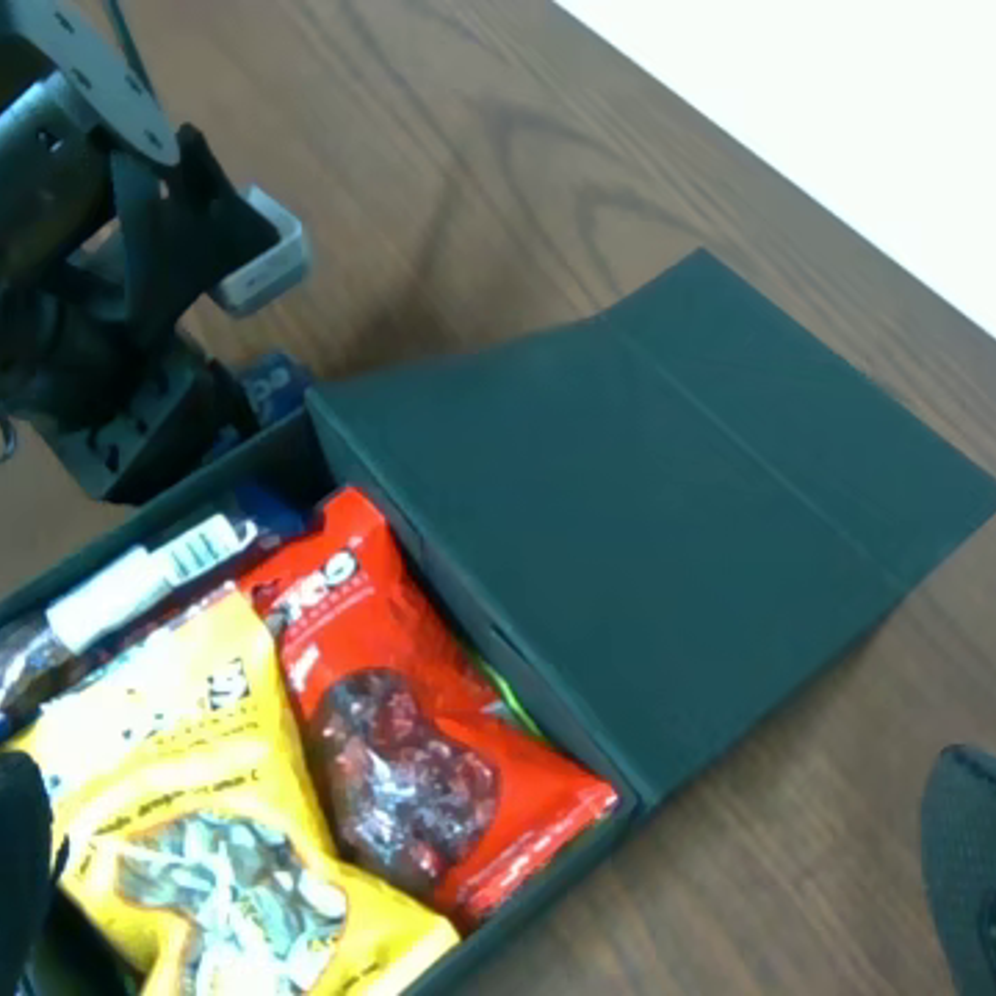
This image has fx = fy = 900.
Operator: Would someone who claims the yellow packet near (211,883) lies left of the image centre be mistaken? Answer in JSON.
Robot: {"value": "no"}
Operator: Is the yellow packet near (211,883) inside a full-height crop that spans from the image's right edge to the gripper? Answer in JSON.
Robot: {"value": "no"}
